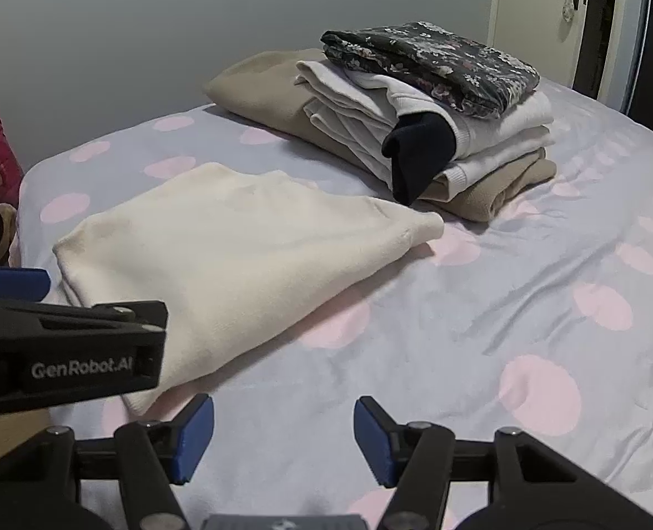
* **Euclidean distance point <30, 259> to the cream garment at pixel <237, 254> (cm):** 26.6
* **Distance (point <501, 2>, point <328, 381>) (cm):** 275.4
* **depth order point <581, 104> vs the cream garment at pixel <237, 254> - farther:** point <581, 104>
* **camera depth of point <354, 324> (cm):** 31.6
* **estimated 3D distance, point <354, 324> to point <581, 104> (cm):** 125.9
* **point <30, 259> z distance from camera (cm):** 36.8
* **line length point <381, 272> to point <207, 327> (cm):** 16.8
* **point <207, 327>-point <381, 272> closer to camera:** point <207, 327>
